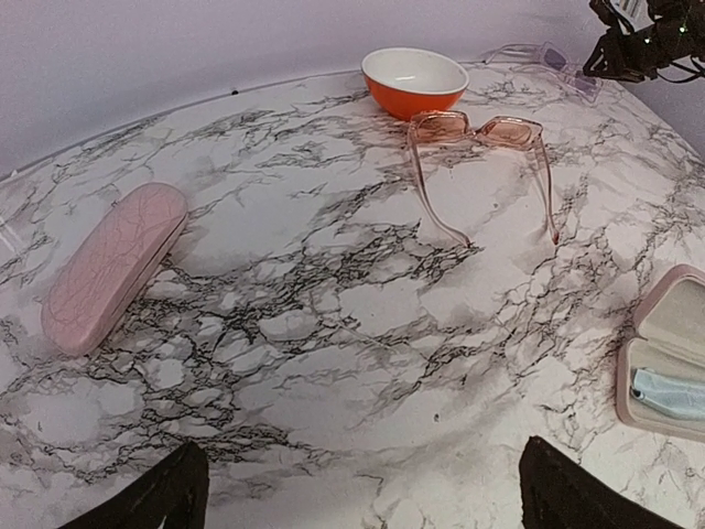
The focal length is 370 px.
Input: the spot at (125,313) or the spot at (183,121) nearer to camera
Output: the spot at (125,313)
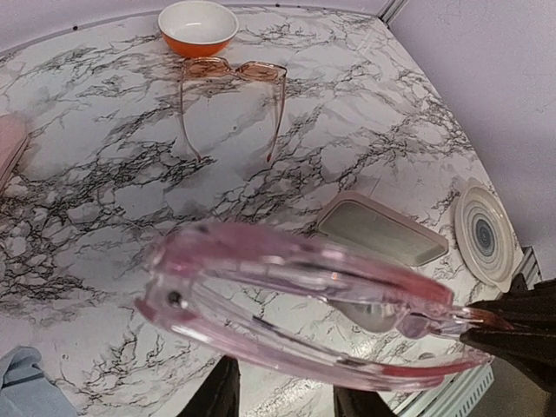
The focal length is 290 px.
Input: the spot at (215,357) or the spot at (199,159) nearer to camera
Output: the spot at (215,357)
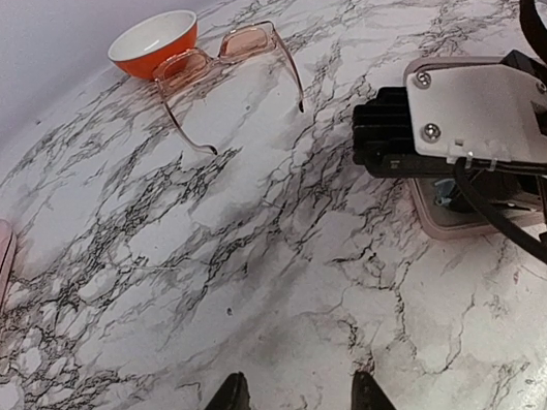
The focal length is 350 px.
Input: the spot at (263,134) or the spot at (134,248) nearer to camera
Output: the spot at (134,248)
